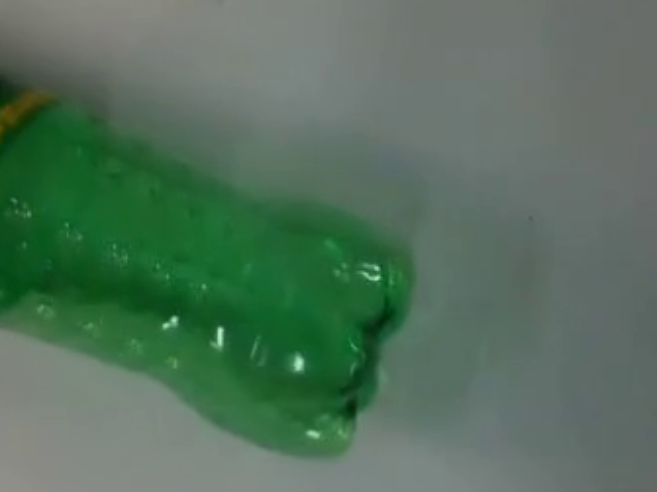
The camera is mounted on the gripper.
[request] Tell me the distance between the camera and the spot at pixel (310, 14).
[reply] 13.6 inches
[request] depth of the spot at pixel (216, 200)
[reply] 11.8 inches
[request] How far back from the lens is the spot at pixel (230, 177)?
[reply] 13.4 inches
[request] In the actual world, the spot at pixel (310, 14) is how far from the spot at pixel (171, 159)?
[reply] 2.2 inches
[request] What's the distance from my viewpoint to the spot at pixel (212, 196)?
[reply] 11.9 inches
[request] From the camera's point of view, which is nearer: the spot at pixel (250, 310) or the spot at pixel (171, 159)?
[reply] the spot at pixel (250, 310)
